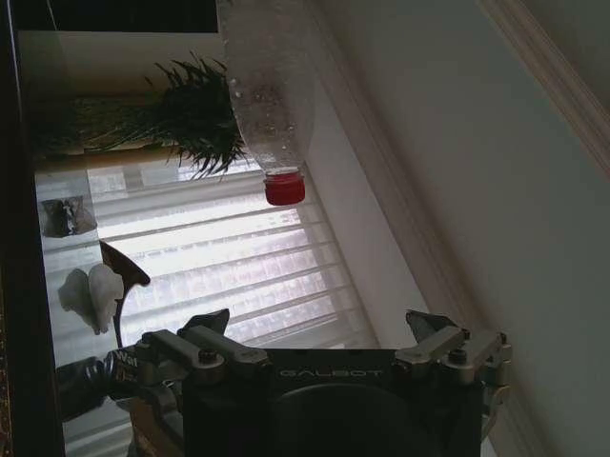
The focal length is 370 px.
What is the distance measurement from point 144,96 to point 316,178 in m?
1.54

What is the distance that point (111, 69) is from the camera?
2712mm

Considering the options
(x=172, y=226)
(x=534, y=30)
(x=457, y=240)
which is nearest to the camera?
(x=534, y=30)

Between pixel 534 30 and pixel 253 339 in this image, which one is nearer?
pixel 534 30

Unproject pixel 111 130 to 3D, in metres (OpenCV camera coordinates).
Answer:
(-1.102, -0.584, 2.158)

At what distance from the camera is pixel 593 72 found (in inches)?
56.33

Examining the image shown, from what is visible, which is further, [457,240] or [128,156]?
[128,156]

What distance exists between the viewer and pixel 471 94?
1841 millimetres

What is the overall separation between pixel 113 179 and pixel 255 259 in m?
1.21

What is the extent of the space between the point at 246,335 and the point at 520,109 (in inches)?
80.79

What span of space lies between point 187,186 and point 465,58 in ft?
6.82

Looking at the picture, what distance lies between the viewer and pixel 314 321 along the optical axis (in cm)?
274.5

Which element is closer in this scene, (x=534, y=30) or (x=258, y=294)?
(x=534, y=30)

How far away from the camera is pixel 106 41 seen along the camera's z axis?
2511mm

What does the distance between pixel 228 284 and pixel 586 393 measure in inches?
81.85

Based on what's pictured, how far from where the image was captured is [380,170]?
2331mm

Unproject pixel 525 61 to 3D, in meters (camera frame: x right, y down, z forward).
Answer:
(0.940, -0.711, 1.546)

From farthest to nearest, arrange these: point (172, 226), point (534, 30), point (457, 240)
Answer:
point (172, 226), point (457, 240), point (534, 30)

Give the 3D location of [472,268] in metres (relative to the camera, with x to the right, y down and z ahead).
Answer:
(0.940, 0.210, 2.040)

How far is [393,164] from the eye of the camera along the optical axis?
7.779 feet

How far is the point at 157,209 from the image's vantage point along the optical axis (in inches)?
108.16

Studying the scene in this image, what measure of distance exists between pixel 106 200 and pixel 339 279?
1833 mm

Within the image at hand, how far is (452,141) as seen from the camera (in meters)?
2.00
